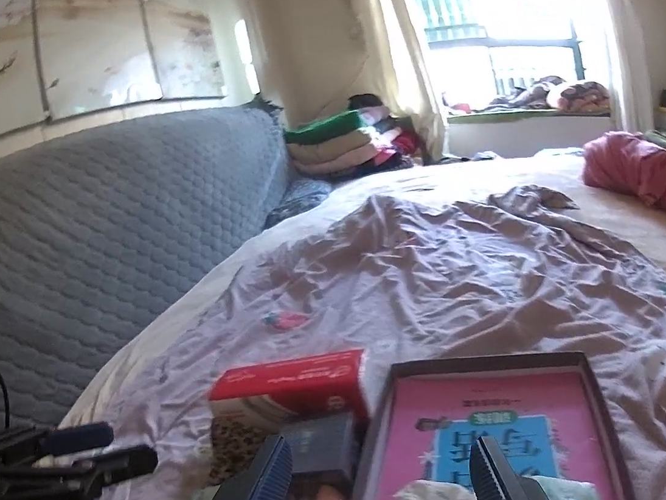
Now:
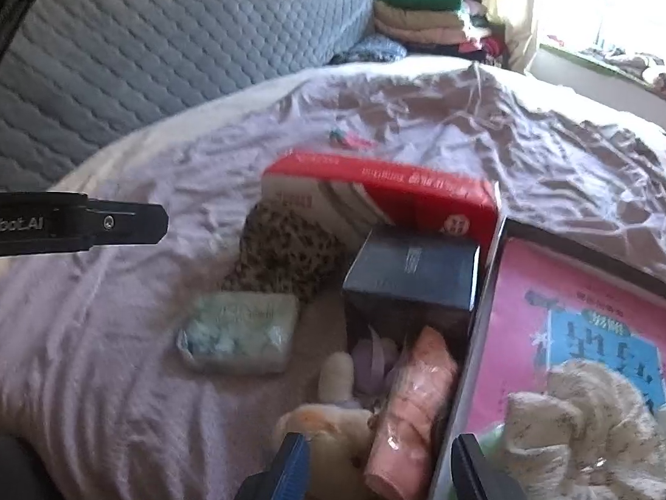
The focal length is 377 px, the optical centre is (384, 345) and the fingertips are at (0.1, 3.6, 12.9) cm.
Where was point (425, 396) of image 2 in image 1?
out of view
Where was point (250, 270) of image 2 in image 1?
[221, 467]
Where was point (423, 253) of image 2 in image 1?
[313, 434]
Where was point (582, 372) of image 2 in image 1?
[411, 492]
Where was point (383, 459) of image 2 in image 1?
out of view
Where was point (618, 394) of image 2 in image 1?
[441, 499]
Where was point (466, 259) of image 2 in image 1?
[344, 427]
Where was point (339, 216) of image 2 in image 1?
[262, 418]
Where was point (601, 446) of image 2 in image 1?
out of view
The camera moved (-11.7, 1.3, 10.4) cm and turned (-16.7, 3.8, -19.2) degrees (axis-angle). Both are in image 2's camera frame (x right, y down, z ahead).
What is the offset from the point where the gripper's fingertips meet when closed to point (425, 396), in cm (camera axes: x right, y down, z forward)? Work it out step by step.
Same point in image 1: out of view, so can't triangulate
Estimated depth ≈ 17.9 cm
Right of the camera = (x - centre x) × depth / focal length = (425 - 384) × 17.9 / 377 = 1.9 cm
Down from the camera = (y - centre y) × depth / focal length = (396 - 345) × 17.9 / 377 = 2.4 cm
From the fingertips = (right, down, depth) - fingertips = (1.9, 2.4, 17.9) - (0.1, 3.6, 12.9) = (1.8, -1.2, 5.0) cm
Would closing now pinch that exact spot? no
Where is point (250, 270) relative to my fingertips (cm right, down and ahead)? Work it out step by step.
Same point in image 1: (221, 467)
Lens distortion: too large to triangulate
Estimated depth ≈ 26.2 cm
Right of the camera ≈ -9.9 cm
Down from the camera ≈ -5.5 cm
From the fingertips = (right, down, depth) - fingertips = (-9.9, -5.5, 26.2) - (0.1, 3.6, 12.9) = (-10.0, -9.1, 13.3) cm
Would closing now pinch that exact spot? no
